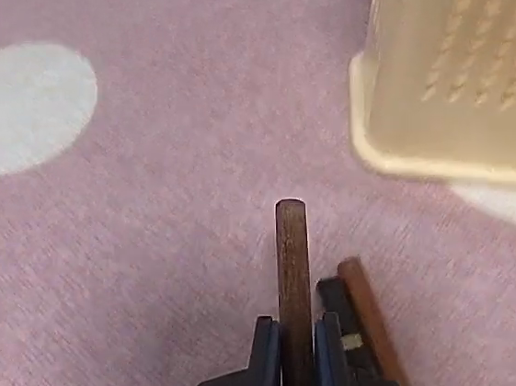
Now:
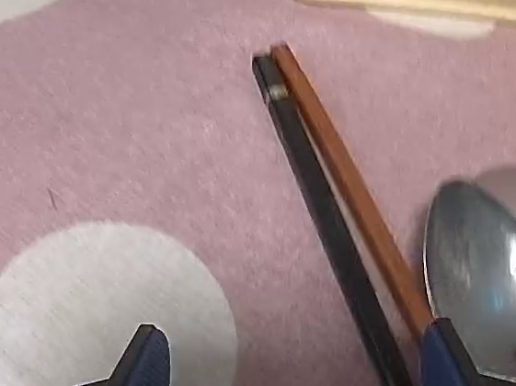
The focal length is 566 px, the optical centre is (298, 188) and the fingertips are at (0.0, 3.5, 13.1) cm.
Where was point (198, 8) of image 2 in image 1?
[247, 178]
